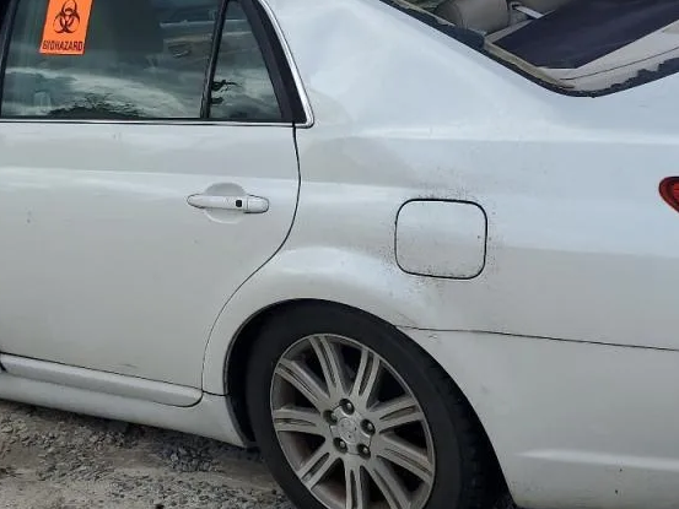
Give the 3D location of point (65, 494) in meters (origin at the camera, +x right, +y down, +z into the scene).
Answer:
(-0.77, 0.68, 3.48)

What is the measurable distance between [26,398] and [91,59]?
41.1 inches

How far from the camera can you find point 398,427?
9.61 ft

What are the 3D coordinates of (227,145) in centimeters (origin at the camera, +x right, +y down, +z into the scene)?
(-27, -26, 299)

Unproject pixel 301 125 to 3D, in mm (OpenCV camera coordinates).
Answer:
(-89, -298, 2866)

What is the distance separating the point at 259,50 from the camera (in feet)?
9.83

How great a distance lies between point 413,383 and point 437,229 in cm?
37

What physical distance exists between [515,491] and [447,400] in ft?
0.83

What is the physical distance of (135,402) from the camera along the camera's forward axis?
133 inches

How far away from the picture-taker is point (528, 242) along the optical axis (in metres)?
2.55

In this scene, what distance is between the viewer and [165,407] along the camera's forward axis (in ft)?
10.9

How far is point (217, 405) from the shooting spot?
3.20m

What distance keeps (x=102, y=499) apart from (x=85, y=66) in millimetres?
1197

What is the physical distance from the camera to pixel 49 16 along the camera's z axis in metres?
3.40

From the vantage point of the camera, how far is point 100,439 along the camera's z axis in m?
3.80

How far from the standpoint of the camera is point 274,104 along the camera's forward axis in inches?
116

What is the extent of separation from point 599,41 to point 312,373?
1101 mm

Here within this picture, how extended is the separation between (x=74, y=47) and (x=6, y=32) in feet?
0.81
